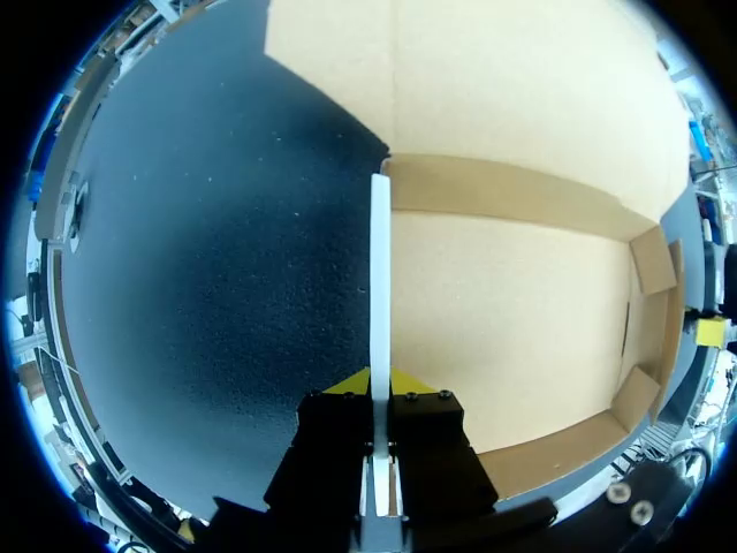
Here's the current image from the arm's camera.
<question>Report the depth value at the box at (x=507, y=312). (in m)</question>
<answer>That's 0.111 m.</answer>
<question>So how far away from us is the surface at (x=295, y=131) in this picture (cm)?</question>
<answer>I'd say 10.4 cm.</answer>
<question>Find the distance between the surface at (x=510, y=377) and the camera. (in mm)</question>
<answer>113 mm.</answer>
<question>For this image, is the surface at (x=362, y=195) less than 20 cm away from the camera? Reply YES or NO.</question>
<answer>YES.</answer>
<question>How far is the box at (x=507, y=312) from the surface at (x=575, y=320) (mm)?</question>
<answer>Straight line: 56 mm.</answer>
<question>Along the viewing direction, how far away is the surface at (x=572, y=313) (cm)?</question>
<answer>The depth is 11.1 cm.</answer>
